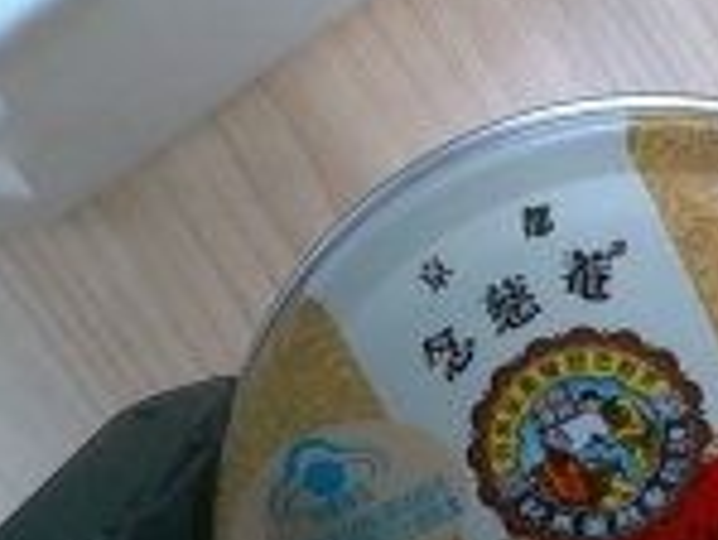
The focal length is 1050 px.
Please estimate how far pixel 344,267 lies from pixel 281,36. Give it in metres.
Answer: Around 0.159 m.
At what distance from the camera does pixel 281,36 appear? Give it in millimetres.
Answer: Around 220 mm.
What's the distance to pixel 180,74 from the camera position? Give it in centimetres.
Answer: Around 21.4 cm.
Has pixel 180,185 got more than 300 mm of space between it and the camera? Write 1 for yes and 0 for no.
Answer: 0
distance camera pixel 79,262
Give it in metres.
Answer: Around 0.232 m.
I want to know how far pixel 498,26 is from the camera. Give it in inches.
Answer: Around 8.9 in.
